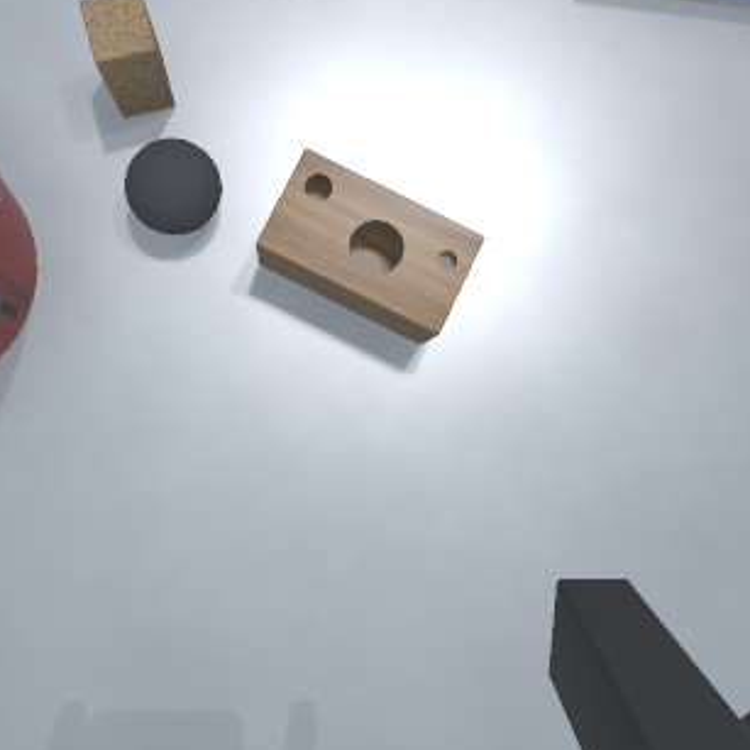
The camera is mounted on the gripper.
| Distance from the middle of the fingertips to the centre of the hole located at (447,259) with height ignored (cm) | 11 |
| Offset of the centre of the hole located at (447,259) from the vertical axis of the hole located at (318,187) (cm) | 6 |
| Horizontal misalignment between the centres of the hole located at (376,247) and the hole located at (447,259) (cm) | 3 |
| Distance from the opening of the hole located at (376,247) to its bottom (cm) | 2 |
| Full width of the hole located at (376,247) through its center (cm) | 2 |
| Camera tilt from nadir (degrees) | 8 |
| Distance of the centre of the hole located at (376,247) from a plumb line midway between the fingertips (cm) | 10 |
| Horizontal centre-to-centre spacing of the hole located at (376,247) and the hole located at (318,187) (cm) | 3 |
